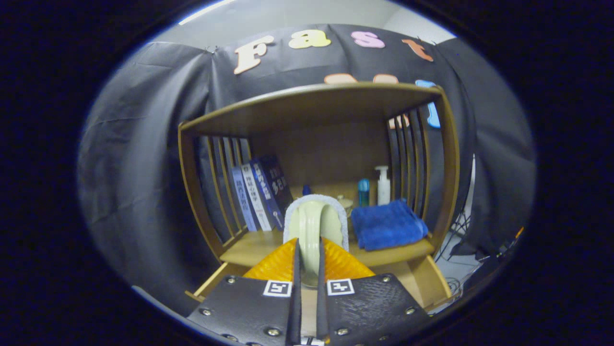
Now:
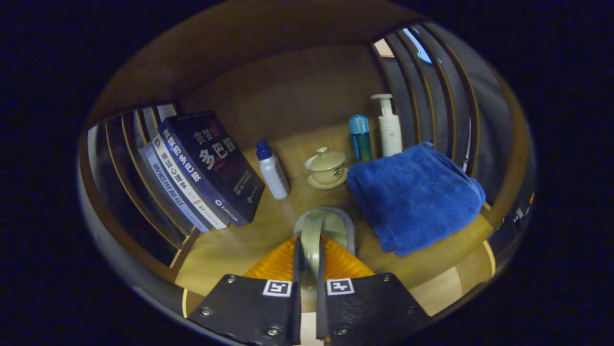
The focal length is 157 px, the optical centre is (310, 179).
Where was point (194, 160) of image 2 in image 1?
[269, 187]
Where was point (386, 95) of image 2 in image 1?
[385, 167]
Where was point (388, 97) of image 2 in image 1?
[385, 168]
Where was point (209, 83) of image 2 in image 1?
[277, 135]
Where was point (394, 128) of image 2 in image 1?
[386, 188]
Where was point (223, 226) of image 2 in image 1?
[269, 229]
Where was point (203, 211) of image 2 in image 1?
[260, 217]
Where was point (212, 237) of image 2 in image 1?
[256, 234]
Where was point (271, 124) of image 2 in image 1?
[313, 174]
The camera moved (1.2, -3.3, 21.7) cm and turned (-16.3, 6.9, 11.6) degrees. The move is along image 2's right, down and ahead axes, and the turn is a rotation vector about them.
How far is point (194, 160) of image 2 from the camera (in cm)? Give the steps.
Same point in image 1: (269, 187)
Lens distortion: too large to triangulate
Depth by eye ≈ 19.7 cm
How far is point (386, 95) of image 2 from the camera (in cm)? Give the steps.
Same point in image 1: (385, 167)
Lens distortion: too large to triangulate
Depth by eye ≈ 22.6 cm
